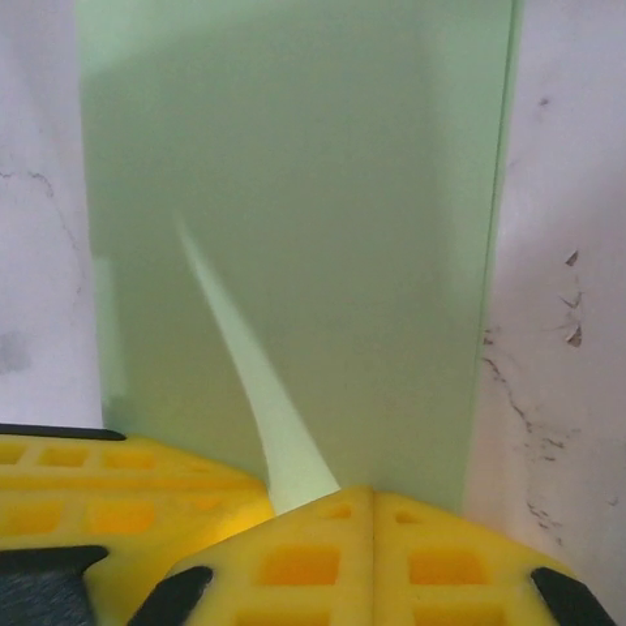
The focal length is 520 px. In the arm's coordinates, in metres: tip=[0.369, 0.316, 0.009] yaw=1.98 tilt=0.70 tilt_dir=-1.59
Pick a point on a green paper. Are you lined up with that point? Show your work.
Green paper: pixel (316, 137)
Spot straight below the gripper: (377, 514)
Offset right in the picture ≈ -0.012 m
Offset up in the picture ≈ 0.067 m
Picture right, in the arm's axes = (cos(yaw), sin(yaw)) = (cos(1.98), sin(1.98)) = (-0.398, 0.917)
Picture up, in the arm's axes = (-sin(yaw), cos(yaw)) = (-0.917, -0.398)
Move = offset right × picture right + offset up × picture up = -0.012 × (-0.398, 0.917) + 0.067 × (-0.917, -0.398) = (-0.057, -0.038) m
Goal = tip + move = (0.369, 0.316) + (-0.057, -0.038) = (0.312, 0.278) m
Distance to move = √((-0.057)² + (-0.038)²) = 0.069 m
Lined up (within 0.02 m)? 0.069 ≥ 0.02, so no
